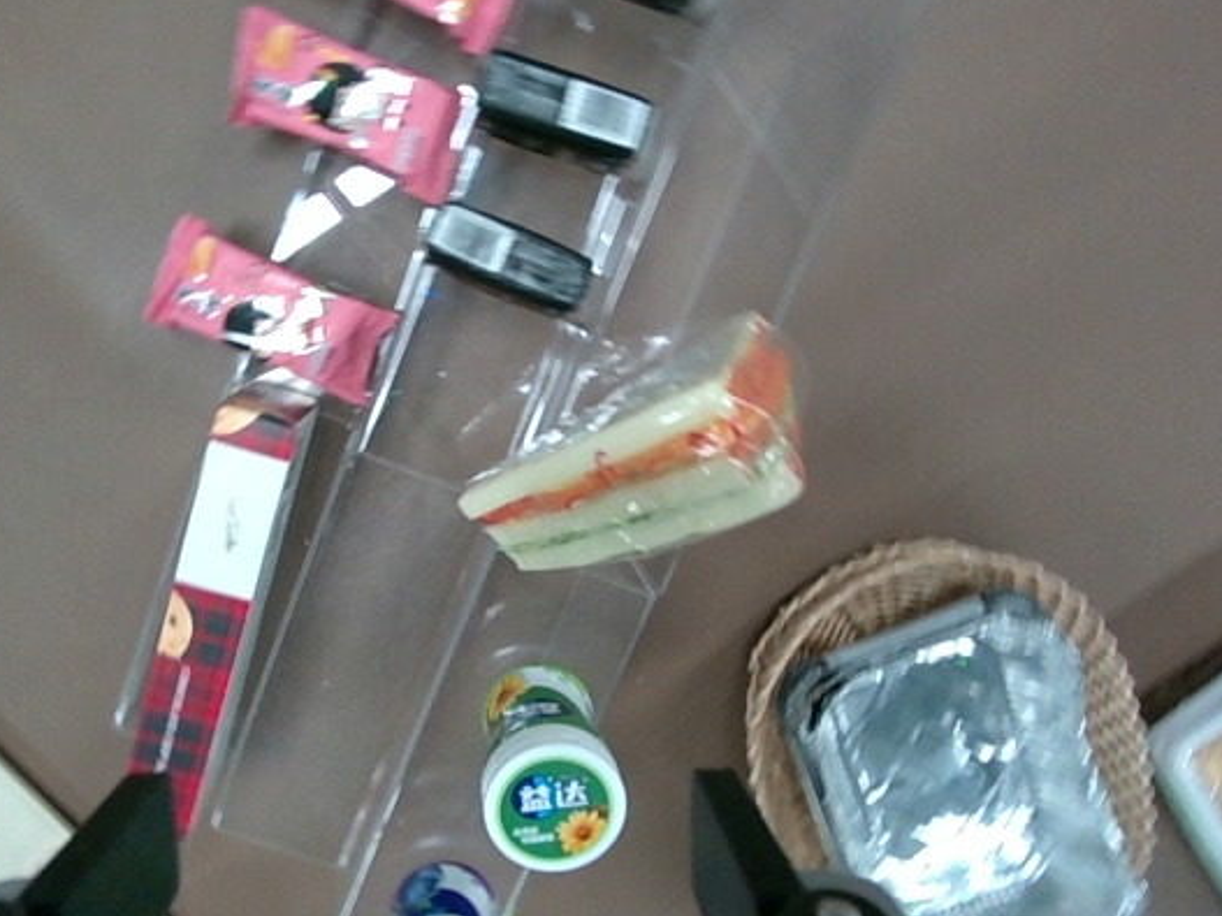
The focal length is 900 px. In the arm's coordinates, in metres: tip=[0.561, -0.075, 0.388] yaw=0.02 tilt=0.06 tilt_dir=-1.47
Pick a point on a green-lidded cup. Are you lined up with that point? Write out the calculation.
Green-lidded cup: pixel (557, 798)
Going straight down, the gripper lands at: (474, 495)
Offset right in the image ≈ 0.030 m
Offset up in the image ≈ -0.104 m
Image right, in the arm's axes = (cos(yaw), sin(yaw)) = (cos(0.02), sin(0.02)) = (1.000, 0.020)
Image up, in the arm's axes = (-sin(yaw), cos(yaw)) = (-0.020, 1.000)
Move = offset right × image right + offset up × image up = 0.030 × (1.000, 0.020) + (-0.104) × (-0.020, 1.000) = (0.032, -0.103) m
Goal = tip + move = (0.561, -0.075) + (0.032, -0.103) = (0.593, -0.178) m
Distance to move = √(0.032² + (-0.103)²) = 0.108 m
Lined up (within 0.02 m)? 0.108 ≥ 0.02, so no
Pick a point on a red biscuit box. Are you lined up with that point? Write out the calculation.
Red biscuit box: pixel (209, 634)
Going straight down, the gripper lands at: (474, 495)
Offset right in the image ≈ -0.136 m
Offset up in the image ≈ -0.079 m
Image right, in the arm's axes = (cos(yaw), sin(yaw)) = (cos(0.02), sin(0.02)) = (1.000, 0.020)
Image up, in the arm's axes = (-sin(yaw), cos(yaw)) = (-0.020, 1.000)
Move = offset right × image right + offset up × image up = -0.136 × (1.000, 0.020) + (-0.079) × (-0.020, 1.000) = (-0.134, -0.082) m
Goal = tip + move = (0.561, -0.075) + (-0.134, -0.082) = (0.427, -0.157) m
Distance to move = √((-0.134)² + (-0.082)²) = 0.157 m
Lined up (within 0.02 m)? 0.157 ≥ 0.02, so no
